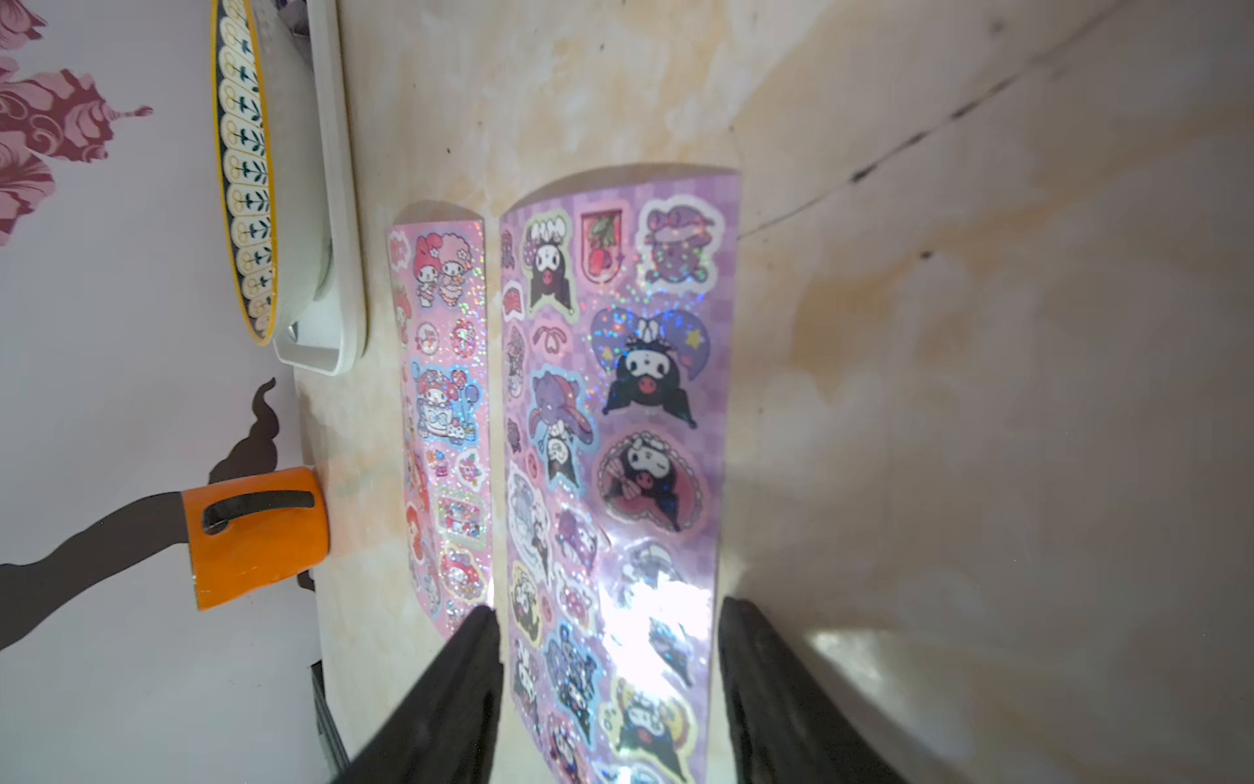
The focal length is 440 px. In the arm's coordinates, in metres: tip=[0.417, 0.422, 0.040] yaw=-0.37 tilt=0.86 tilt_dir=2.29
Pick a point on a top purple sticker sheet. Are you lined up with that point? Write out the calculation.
Top purple sticker sheet: pixel (620, 259)
Spot straight below the gripper: (664, 595)
Error right in the picture ≈ -0.012 m
Error up in the picture ≈ 0.076 m
Picture right, in the arm's axes = (cos(yaw), sin(yaw)) = (cos(-0.37), sin(-0.37)) = (0.932, -0.362)
Picture up, in the arm's axes = (-sin(yaw), cos(yaw)) = (0.362, 0.932)
Move = error right × picture right + error up × picture up = -0.012 × (0.932, -0.362) + 0.076 × (0.362, 0.932) = (0.016, 0.075) m
Goal = tip + move = (0.417, 0.422) + (0.016, 0.075) = (0.433, 0.497) m
Length of the move = √(0.016² + 0.075²) = 0.077 m
Lined up (within 0.02 m)? 0.077 ≥ 0.02, so no
